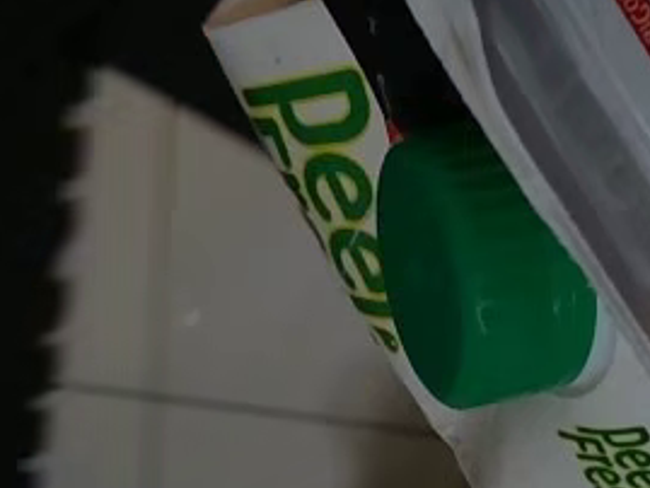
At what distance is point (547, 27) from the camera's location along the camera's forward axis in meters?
0.07

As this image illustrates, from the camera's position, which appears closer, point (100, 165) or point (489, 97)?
point (489, 97)

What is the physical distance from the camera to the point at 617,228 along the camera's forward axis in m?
0.07

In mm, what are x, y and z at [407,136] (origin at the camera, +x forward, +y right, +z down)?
(83, 7, -9)

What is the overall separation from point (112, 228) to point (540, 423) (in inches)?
26.22

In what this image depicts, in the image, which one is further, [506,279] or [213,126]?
[213,126]

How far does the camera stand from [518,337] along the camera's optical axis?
0.08m

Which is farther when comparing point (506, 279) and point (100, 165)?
point (100, 165)

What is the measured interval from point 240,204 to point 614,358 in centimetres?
64.8

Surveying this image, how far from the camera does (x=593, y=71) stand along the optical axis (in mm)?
68

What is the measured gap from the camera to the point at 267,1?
108 mm

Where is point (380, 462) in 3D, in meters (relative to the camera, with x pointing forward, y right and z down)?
(0.766, 0.045, 0.176)

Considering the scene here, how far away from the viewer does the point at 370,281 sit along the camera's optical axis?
0.391 ft

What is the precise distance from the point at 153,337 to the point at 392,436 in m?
0.20

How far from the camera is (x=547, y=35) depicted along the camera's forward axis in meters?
0.07

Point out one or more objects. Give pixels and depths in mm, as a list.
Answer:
- green cap [477, 271]: 76 mm
- white juice carton [554, 129]: 66 mm

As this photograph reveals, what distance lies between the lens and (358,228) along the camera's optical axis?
0.11m

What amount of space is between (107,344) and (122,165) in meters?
0.14
